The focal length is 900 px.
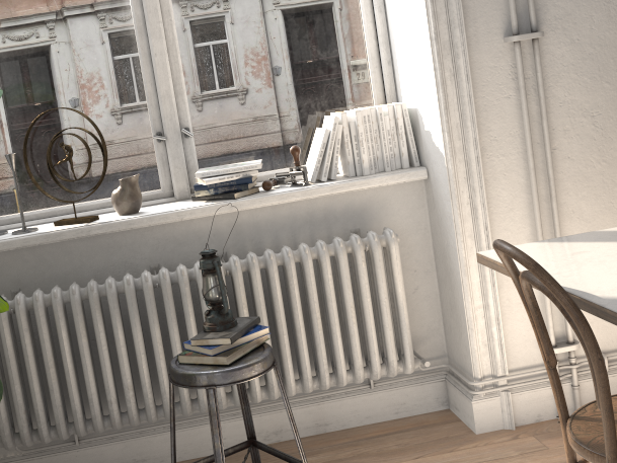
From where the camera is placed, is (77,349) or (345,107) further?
(345,107)

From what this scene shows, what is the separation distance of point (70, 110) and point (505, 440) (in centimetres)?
198

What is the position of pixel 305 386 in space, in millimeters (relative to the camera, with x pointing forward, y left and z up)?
(3262, 13, -555)

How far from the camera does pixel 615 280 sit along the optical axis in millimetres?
2103

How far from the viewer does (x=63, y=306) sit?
308 cm

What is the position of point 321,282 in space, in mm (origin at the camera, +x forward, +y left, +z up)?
(3309, -46, -184)

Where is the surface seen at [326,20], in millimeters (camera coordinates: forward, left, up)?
(3502, -71, 824)

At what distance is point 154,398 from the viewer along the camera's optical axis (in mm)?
3335

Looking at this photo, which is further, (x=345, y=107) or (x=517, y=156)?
(x=345, y=107)

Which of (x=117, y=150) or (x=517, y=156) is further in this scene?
(x=117, y=150)

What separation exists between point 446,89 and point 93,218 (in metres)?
1.32

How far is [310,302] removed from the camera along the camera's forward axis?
3.22 meters

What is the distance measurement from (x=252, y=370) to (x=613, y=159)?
1.51m

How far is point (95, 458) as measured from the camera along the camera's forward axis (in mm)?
3303

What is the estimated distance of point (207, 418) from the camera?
3.38m

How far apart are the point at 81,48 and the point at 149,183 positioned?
580 mm

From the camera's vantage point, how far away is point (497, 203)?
126 inches

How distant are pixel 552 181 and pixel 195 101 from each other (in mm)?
1345

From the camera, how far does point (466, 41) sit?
305 cm

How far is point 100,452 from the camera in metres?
3.30

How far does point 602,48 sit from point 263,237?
136 cm
